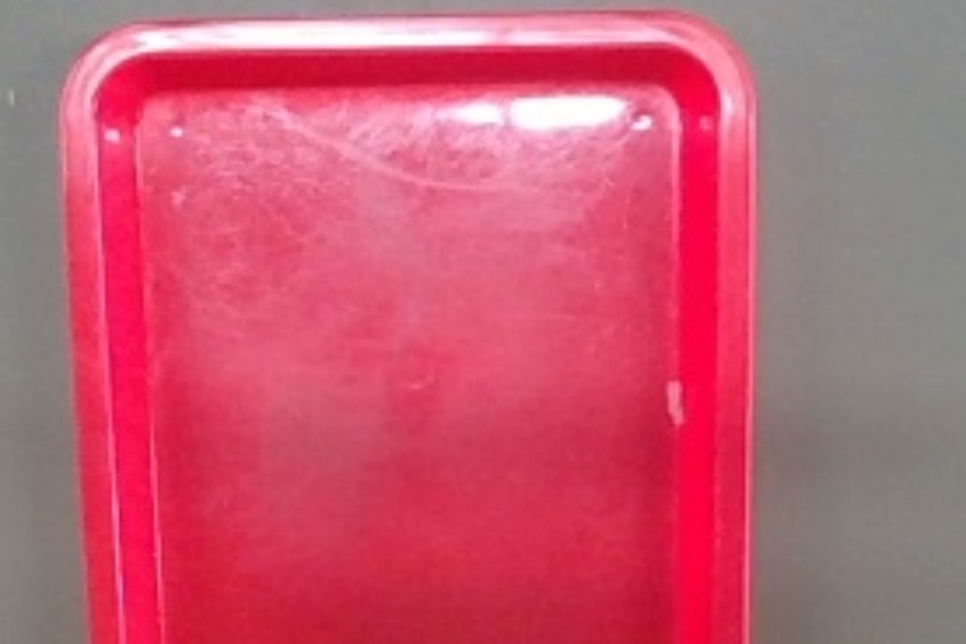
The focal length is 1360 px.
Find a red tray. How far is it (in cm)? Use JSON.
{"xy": [414, 274], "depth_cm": 55.3}
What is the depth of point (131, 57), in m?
0.512
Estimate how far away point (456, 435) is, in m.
0.562
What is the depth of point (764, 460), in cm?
56.3
